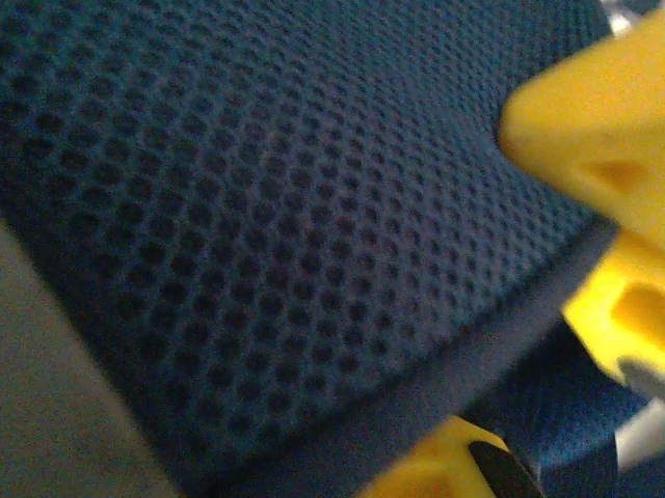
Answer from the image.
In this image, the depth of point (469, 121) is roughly 57 mm.
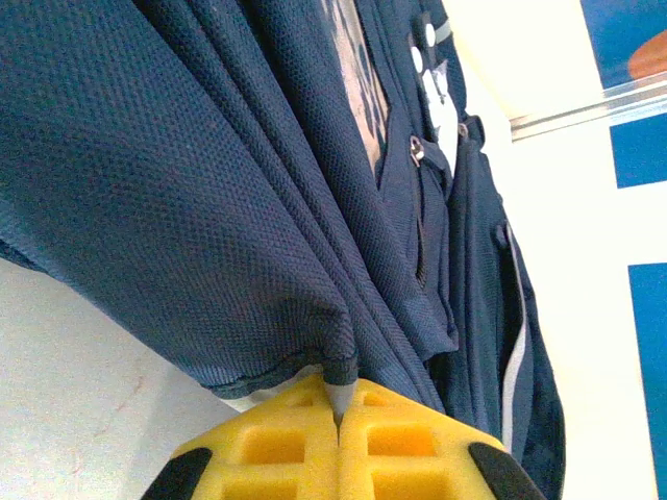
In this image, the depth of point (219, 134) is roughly 79 mm.
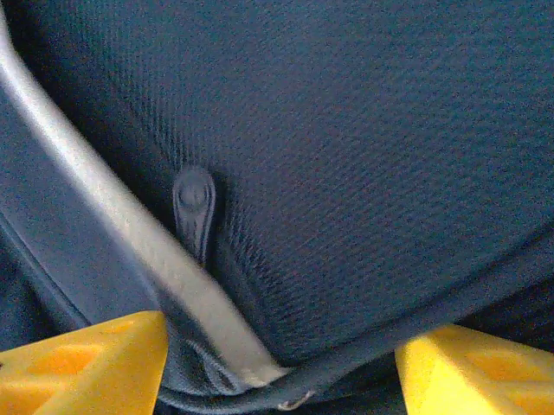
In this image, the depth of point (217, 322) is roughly 85 mm.
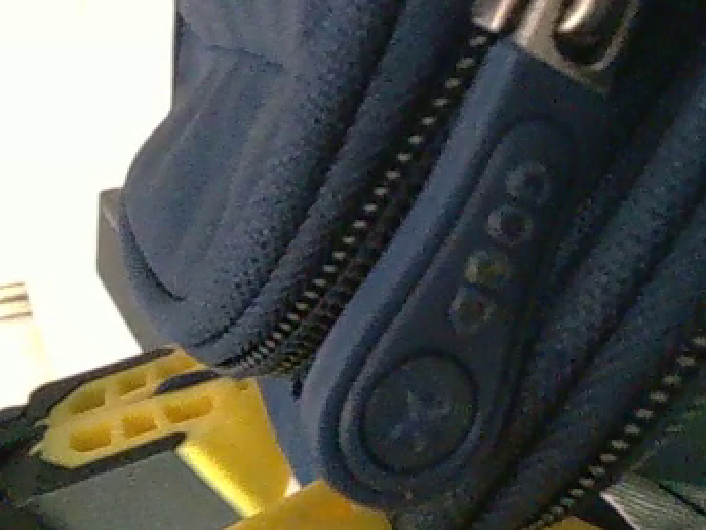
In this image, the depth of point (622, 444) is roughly 69 mm.
